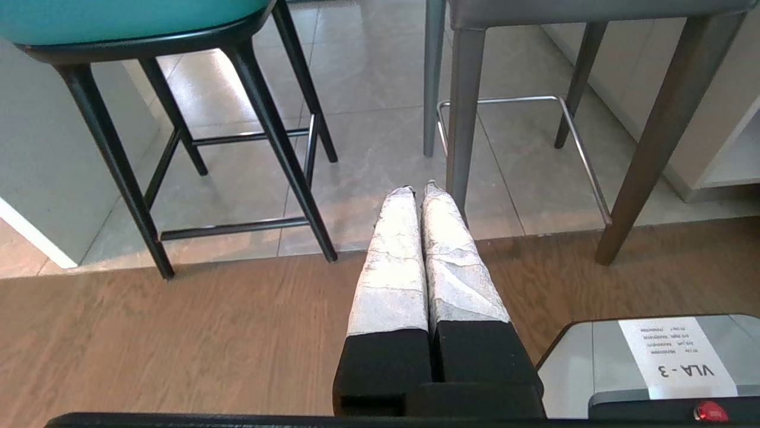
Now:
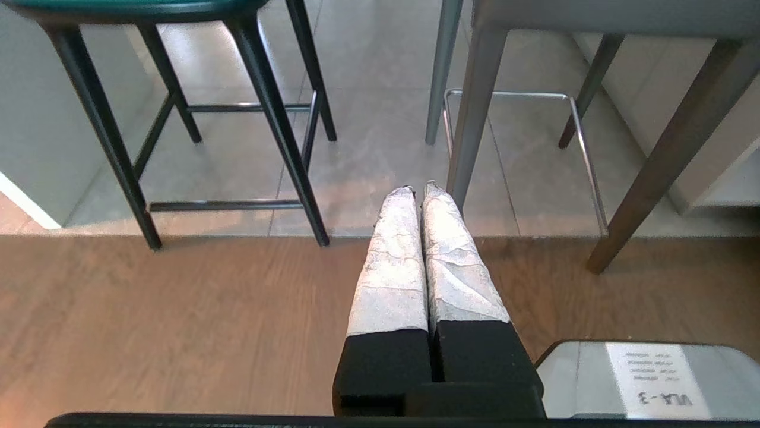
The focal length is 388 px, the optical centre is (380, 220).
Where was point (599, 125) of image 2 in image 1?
[592, 123]
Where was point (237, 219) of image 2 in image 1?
[245, 243]
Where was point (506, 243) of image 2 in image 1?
[512, 243]
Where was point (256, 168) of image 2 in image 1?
[262, 193]
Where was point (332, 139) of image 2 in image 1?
[333, 160]
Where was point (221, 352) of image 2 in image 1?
[238, 372]
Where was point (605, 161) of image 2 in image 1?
[602, 156]
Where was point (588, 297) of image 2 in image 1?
[600, 288]
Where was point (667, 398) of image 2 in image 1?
[687, 370]
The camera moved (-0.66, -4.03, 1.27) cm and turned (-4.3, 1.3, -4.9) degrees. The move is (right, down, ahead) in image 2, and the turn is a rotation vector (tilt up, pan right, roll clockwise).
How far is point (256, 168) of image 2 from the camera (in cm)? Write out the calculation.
Match in image 1: (262, 193)
Lens distortion: small
Without the rotation = (262, 193) rotated by (4.3, -1.3, 4.9) degrees = (255, 153)
Shift in y = 153 − 168 = -15 px
Pixels from centre = 153 − 220 = -67 px
Depth = (focal length × move down − pixels from centre × move ahead) / shift = (388 × (-4.03) − (-67) × 1.27) / (-15) = (-1563.64 − (-85.09)) / (-15) = -1478.55 / (-15) = 98.6 cm
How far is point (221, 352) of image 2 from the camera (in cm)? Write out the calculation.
Match in image 1: (238, 372)
Lens distortion: small
Without the rotation = (238, 372) rotated by (4.3, -1.3, 4.9) degrees = (221, 328)
Shift in y = 328 − 352 = -24 px
Pixels from centre = 328 − 220 = 108 px
Depth = (focal length × move down − pixels from centre × move ahead) / shift = (388 × (-4.03) − 108 × 1.27) / (-24) = (-1563.64 − 137.16) / (-24) = -1700.8 / (-24) = 70.9 cm
